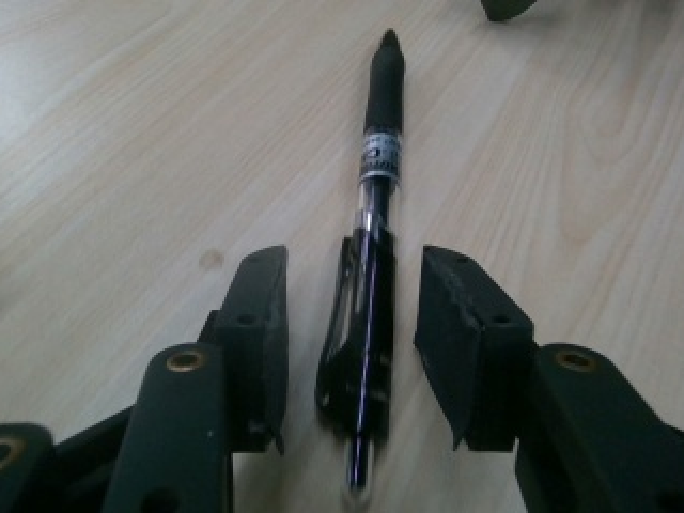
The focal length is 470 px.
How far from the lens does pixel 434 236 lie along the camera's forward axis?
133 mm

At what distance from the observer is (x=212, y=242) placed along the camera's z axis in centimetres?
12.2

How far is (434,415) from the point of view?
0.107m

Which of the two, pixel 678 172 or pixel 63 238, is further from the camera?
pixel 678 172

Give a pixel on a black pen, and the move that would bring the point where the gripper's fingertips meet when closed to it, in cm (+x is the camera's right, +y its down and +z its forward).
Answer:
(368, 311), offset (0.4, 0.5, -0.4)

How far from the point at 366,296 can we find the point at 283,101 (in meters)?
0.077

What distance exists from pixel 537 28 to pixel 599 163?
7.3 centimetres

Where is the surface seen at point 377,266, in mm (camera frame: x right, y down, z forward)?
(9, 2, 118)

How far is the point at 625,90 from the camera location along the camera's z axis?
0.589 feet

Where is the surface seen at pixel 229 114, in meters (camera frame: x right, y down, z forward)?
(-0.036, -0.046, 0.146)

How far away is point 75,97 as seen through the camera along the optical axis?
0.464 feet

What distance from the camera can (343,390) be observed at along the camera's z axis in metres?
0.103

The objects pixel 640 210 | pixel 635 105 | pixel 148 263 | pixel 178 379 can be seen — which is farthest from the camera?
pixel 635 105

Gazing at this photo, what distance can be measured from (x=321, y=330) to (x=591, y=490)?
69mm

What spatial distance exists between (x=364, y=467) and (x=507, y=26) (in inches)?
6.99

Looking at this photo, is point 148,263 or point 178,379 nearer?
point 178,379

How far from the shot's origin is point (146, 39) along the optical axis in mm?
160

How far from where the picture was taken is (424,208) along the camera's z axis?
0.137 meters
